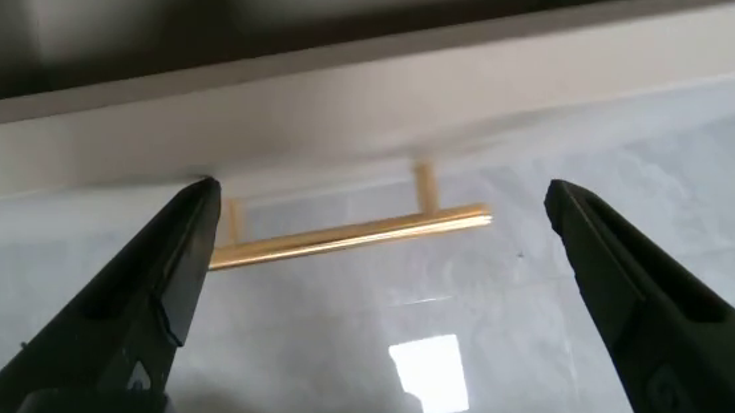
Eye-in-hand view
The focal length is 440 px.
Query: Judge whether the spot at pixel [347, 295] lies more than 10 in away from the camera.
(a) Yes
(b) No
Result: (a)
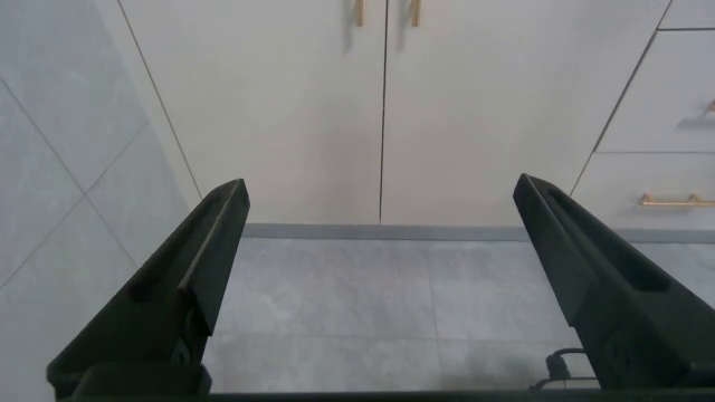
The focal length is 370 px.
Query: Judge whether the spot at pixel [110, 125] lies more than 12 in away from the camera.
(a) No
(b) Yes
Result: (b)
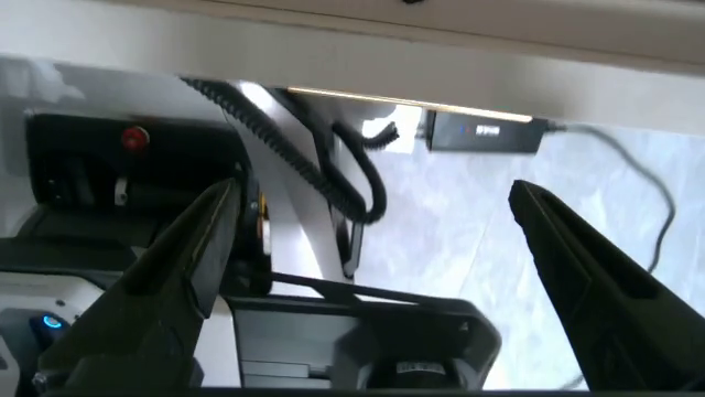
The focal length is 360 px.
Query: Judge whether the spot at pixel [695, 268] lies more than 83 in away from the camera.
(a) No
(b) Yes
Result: (a)
